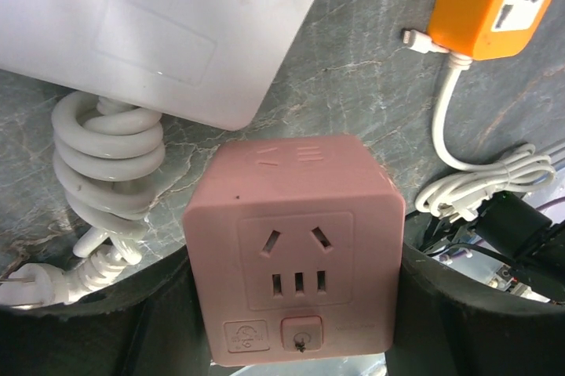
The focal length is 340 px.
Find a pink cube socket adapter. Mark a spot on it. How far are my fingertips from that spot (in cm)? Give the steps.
Where the fingertips would meet: at (298, 231), depth ≈ 14.9 cm
Pink cube socket adapter: at (293, 218), depth ≈ 8.9 cm
Forward = object depth − fingertip depth = 8.9 − 14.9 = -6.0 cm
Right of the fingertips ≈ 0.0 cm
Down from the fingertips ≈ -1.1 cm
Distance = √(forward² + right² + down²) = √((-6.0)² + 0.0² + (-1.1)²) = 6.1 cm
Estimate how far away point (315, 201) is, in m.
0.088
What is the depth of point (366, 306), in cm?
10.0
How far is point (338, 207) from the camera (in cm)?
8.9
